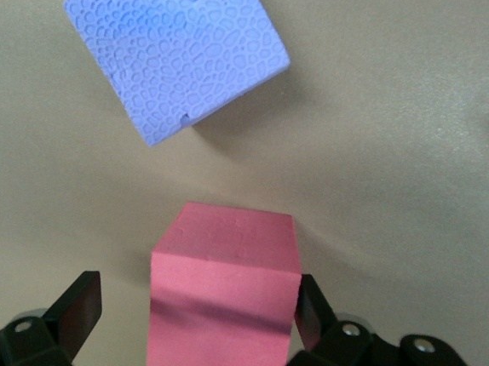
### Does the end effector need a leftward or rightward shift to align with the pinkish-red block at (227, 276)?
Right

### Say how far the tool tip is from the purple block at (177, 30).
Approx. 12.1 centimetres

